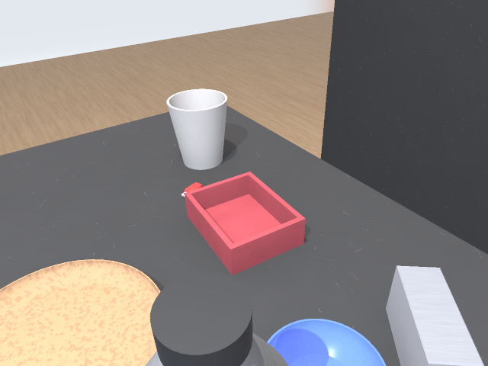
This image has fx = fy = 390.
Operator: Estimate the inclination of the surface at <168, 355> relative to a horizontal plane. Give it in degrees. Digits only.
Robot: 90
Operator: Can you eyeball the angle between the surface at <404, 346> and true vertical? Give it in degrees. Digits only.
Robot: 0
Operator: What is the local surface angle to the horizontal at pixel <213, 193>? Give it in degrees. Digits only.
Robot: 90
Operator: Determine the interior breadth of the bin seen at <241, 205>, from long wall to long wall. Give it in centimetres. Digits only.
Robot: 7.0
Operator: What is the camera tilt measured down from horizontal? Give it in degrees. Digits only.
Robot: 33
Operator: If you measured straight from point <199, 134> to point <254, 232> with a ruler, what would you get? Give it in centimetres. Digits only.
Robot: 15.0
